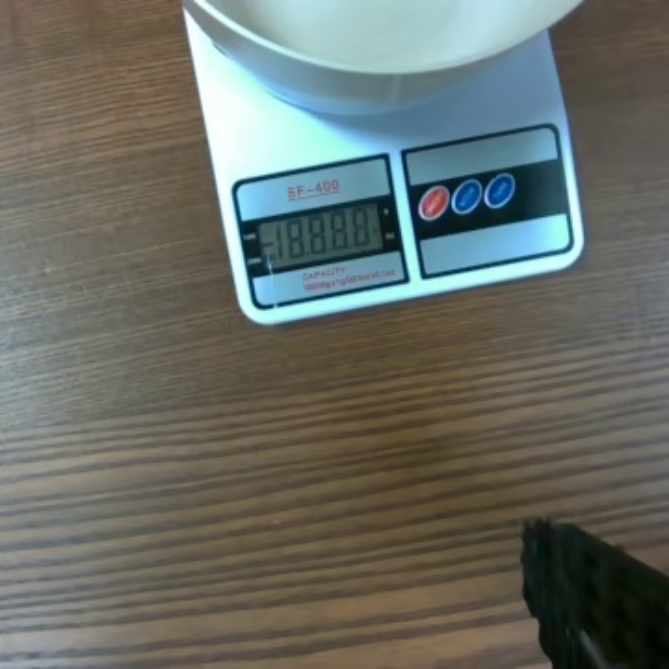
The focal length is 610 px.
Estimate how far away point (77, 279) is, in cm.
27.7
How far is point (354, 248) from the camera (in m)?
0.258
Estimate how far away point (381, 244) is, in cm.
25.8
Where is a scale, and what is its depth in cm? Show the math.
Location: (404, 205)
Opposite edges: (215, 172), (564, 109)
Apparent size = sqrt((564 - 215)^2 + (172 - 109)^2) = 355 px
Physical size ≈ 15.1 cm
Depth = focal length * physical size / apparent size = 610 * 15.1 / 355 = 25.9 cm
